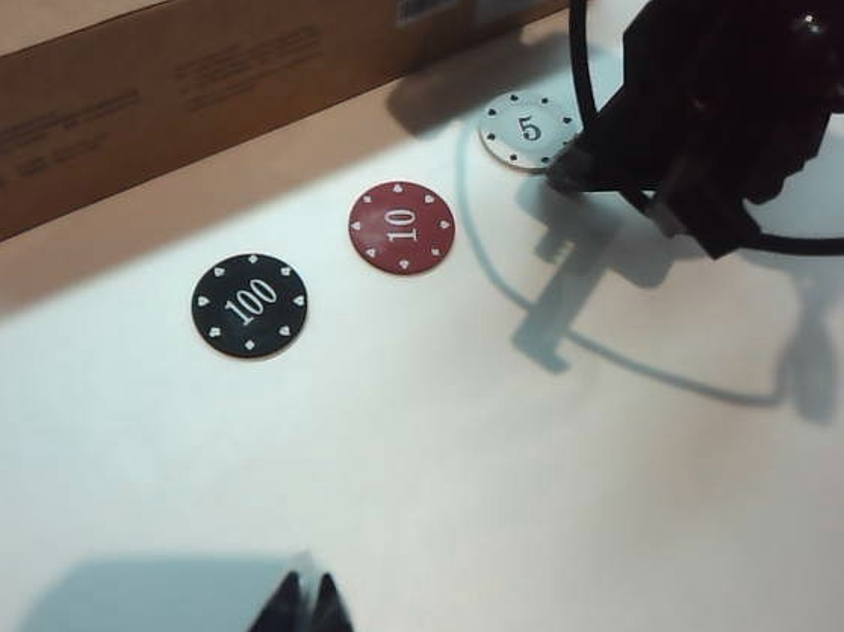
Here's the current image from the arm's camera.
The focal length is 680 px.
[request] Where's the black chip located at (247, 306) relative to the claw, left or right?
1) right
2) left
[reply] 2
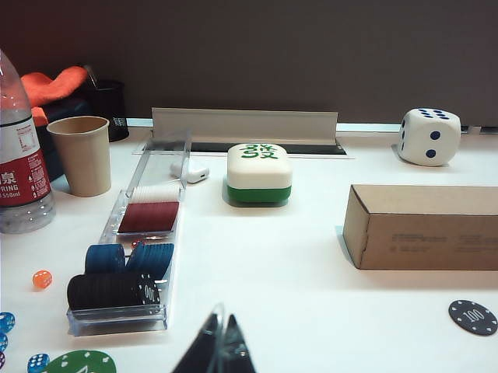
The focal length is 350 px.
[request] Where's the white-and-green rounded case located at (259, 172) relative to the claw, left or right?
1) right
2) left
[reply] 1
